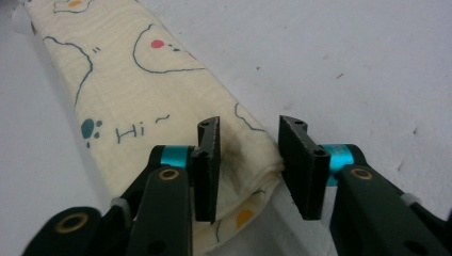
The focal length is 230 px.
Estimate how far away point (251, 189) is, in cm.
8.6
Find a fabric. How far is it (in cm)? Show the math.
Position in the image: (145, 92)
Endpoints: (92, 155), (195, 59)
Size in the image = √((195 − 92)² + (155 − 59)²) = 141 px
Real size ≈ 7.2 cm
Depth = focal length × real size ÷ size in the image = 230 × 7.2 ÷ 141 = 11.7 cm
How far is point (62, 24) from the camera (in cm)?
17.5
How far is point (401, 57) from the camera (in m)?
0.117
